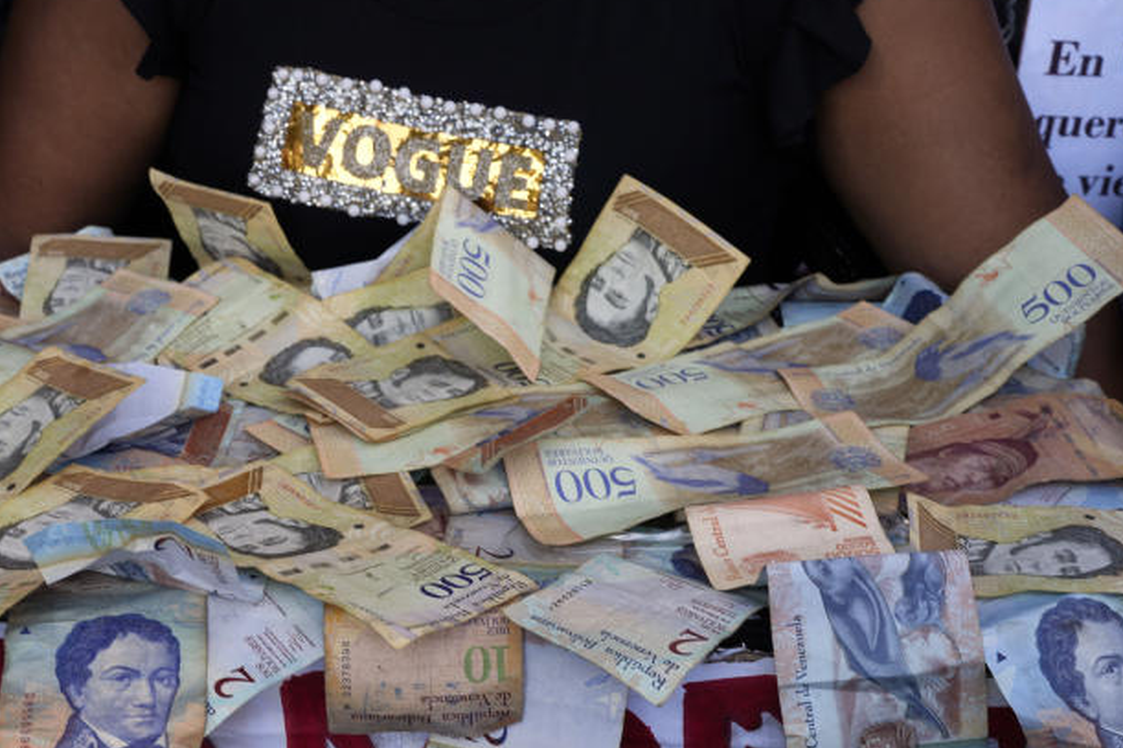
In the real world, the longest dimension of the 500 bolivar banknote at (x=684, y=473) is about 14.9 centimetres.
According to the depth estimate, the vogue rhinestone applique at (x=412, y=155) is 70.6 centimetres from the camera.
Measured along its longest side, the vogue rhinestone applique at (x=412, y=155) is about 13.2 centimetres.
